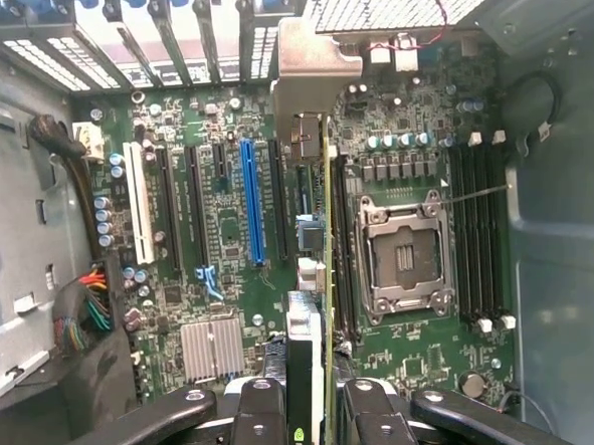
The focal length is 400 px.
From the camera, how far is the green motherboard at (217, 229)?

11.7 in.

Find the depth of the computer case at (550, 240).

11.4 in.

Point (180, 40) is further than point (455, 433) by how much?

4.8 in.

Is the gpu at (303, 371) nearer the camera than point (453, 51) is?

Yes.

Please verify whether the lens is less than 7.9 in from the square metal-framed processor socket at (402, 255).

No.

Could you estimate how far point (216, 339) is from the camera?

11.7 in.

